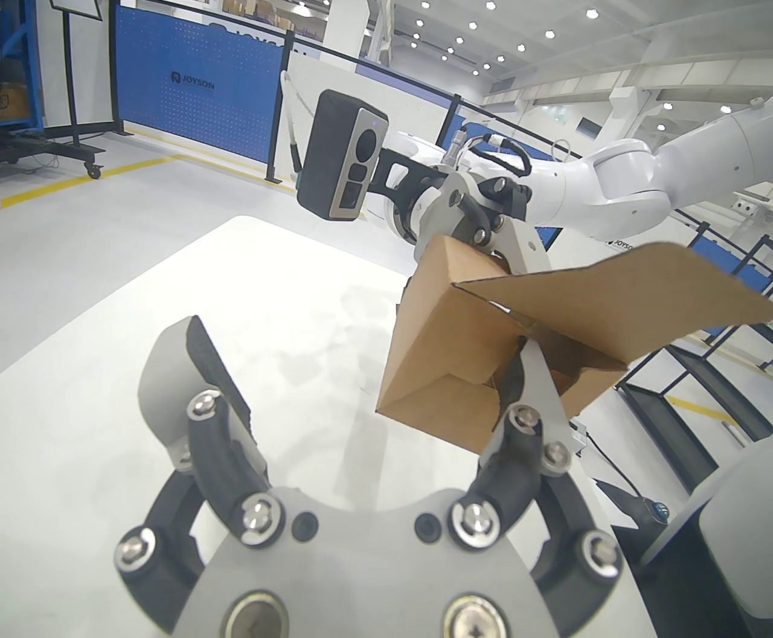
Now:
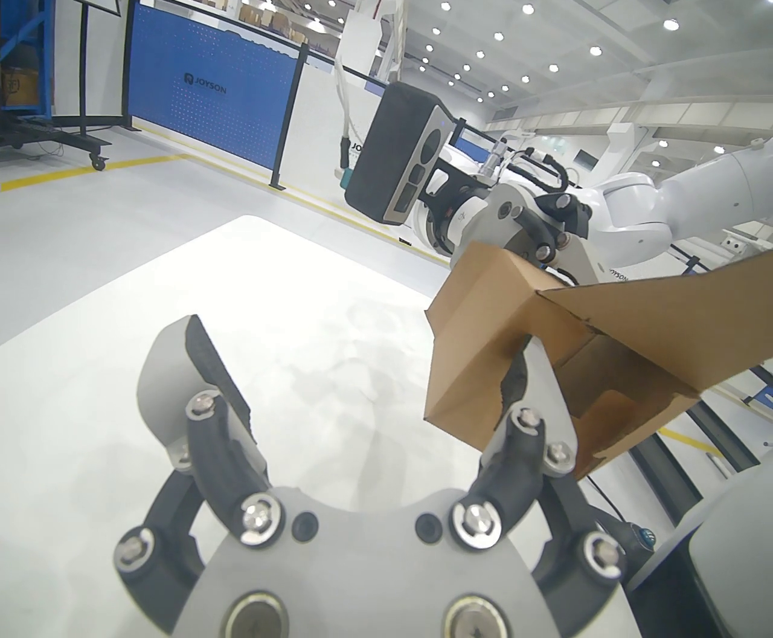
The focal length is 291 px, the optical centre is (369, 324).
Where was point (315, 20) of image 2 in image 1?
[300, 4]
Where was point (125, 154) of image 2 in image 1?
[120, 159]
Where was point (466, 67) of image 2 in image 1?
[459, 40]
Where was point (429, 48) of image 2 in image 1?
[419, 23]
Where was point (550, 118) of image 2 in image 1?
[549, 87]
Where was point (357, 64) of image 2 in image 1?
[345, 46]
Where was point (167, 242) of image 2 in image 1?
[167, 245]
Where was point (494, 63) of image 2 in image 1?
[488, 34]
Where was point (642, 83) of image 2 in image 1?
[643, 44]
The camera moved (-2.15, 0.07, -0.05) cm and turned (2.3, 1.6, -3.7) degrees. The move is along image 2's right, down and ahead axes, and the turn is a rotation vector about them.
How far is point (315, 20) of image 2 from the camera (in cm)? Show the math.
Same point in image 1: (300, 4)
Lens distortion: too large to triangulate
Estimated depth ~ 365.8 cm
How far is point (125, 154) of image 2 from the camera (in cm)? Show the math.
Same point in image 1: (120, 159)
Lens distortion: too large to triangulate
Estimated depth ~ 212.2 cm
